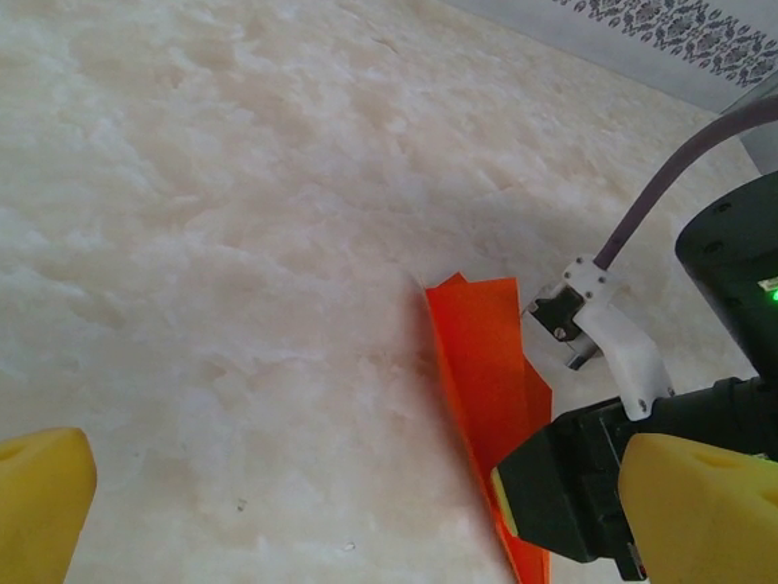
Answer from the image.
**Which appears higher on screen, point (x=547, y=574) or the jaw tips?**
the jaw tips

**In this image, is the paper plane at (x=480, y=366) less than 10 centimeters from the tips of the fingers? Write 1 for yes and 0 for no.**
0

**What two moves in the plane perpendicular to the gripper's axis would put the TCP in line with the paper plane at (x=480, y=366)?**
right: 7.0 centimeters, down: 11.0 centimeters

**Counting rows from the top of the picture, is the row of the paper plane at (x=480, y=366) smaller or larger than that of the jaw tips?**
smaller

